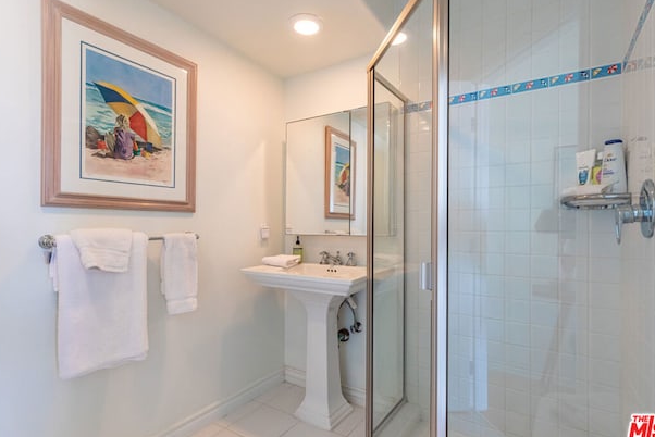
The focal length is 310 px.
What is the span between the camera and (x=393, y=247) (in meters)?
1.68

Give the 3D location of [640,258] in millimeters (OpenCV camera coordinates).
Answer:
(1090, 138, 1073)

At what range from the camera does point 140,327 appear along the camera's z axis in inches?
54.9

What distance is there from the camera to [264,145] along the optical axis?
2.27 meters

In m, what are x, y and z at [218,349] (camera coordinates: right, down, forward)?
(-0.66, 0.80, 1.92)

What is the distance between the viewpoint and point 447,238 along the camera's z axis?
1032 millimetres

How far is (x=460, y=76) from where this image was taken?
1.59 m

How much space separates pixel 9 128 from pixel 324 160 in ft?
5.07

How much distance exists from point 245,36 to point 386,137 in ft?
3.42

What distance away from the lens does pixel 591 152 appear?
4.23 feet

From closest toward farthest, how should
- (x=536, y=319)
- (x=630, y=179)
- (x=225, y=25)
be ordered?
1. (x=630, y=179)
2. (x=536, y=319)
3. (x=225, y=25)

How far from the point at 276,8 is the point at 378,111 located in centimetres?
74

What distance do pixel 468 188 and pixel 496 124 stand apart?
34cm

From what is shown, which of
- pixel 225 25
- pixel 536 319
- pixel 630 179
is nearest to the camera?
pixel 630 179

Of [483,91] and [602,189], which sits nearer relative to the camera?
[602,189]

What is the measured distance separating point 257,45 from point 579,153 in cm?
184

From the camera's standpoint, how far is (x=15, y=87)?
46.2 inches

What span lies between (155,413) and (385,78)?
213cm

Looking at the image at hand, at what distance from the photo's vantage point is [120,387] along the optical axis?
1.46 metres

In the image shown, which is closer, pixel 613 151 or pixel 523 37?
pixel 613 151

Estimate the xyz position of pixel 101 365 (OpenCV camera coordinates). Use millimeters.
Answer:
(-917, 600, 1286)

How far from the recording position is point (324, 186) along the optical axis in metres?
2.20

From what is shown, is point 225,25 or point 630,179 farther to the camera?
point 225,25
